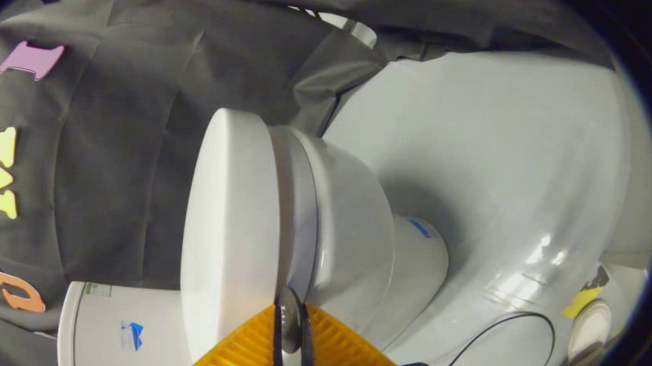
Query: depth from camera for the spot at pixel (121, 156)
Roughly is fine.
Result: ~68 cm
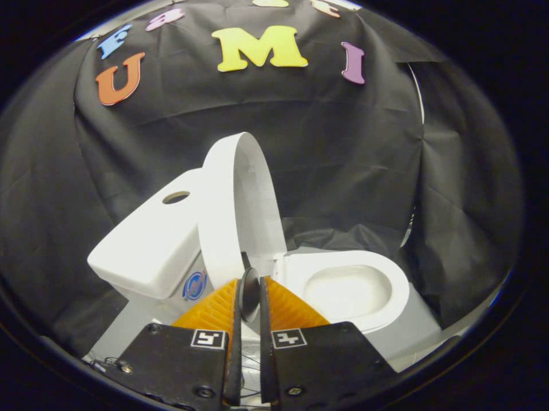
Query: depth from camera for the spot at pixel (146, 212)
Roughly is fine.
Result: ~23 cm
